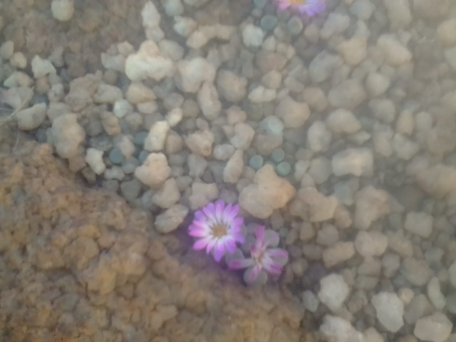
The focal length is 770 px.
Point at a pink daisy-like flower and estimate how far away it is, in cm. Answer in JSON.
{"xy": [217, 229], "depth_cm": 28.0}
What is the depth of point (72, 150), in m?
0.282
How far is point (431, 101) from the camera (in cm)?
29.0
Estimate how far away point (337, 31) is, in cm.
29.6
